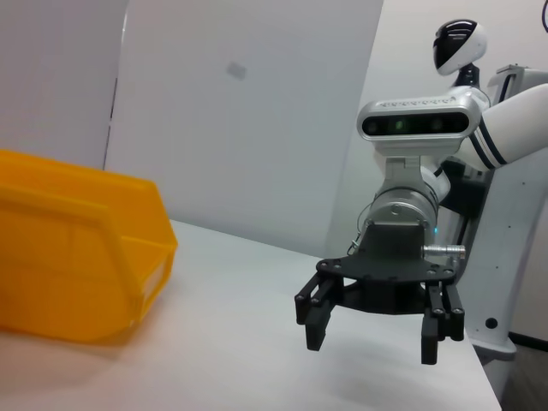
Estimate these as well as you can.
What depth does the camera see the yellow bin at (69, 248) at in cm? A rough figure will do. Spell it out.
forty centimetres
So how far away from us is the surface at (325, 131) in this picture in cm? A rough figure will do. Spell it out.
eighty-five centimetres
The surface at (336, 68) or the surface at (533, 187), farther from camera?
the surface at (533, 187)
Taking the surface at (350, 381) as the reference, how far behind it is the surface at (47, 96) in depth in cm? A rough figure will do. Spell it out.
twenty-five centimetres
Is the surface at (479, 321) less than 500 centimetres out from the lens? (yes/no)
yes
